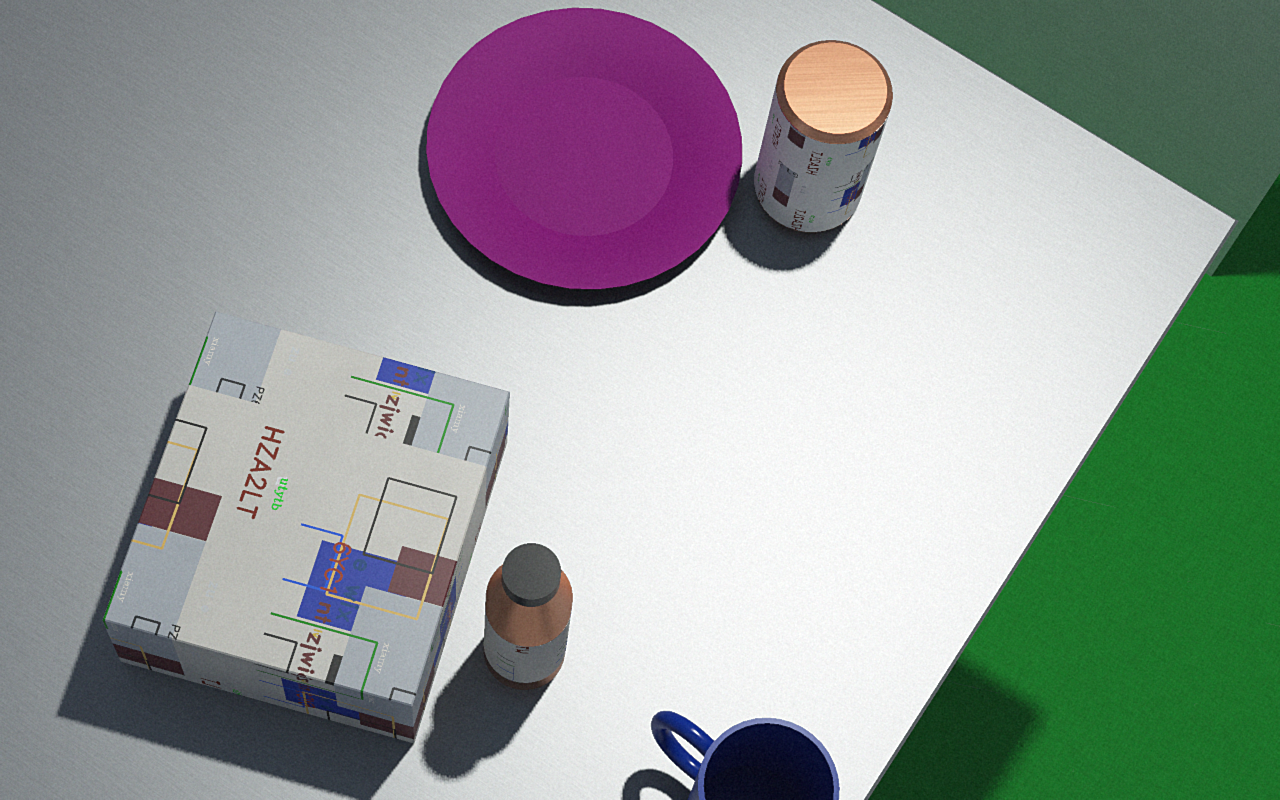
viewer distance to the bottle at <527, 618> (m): 1.3
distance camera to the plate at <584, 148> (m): 1.5
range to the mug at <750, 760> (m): 1.4
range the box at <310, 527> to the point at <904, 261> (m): 0.4
